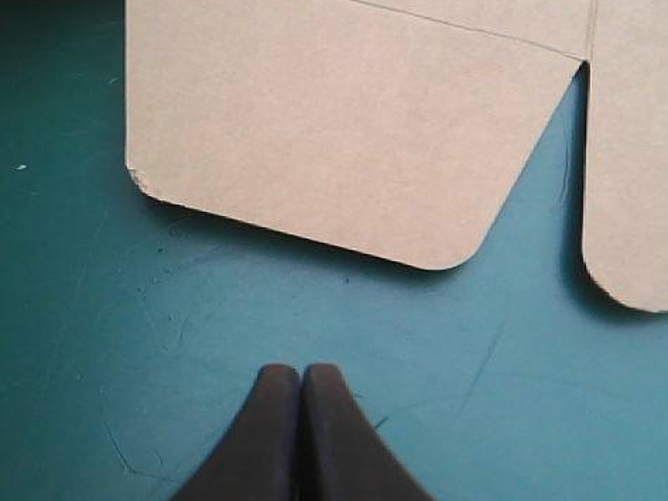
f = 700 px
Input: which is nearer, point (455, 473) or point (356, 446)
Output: point (356, 446)
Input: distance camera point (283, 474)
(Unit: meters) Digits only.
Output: 0.086
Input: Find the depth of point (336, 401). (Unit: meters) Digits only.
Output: 0.104
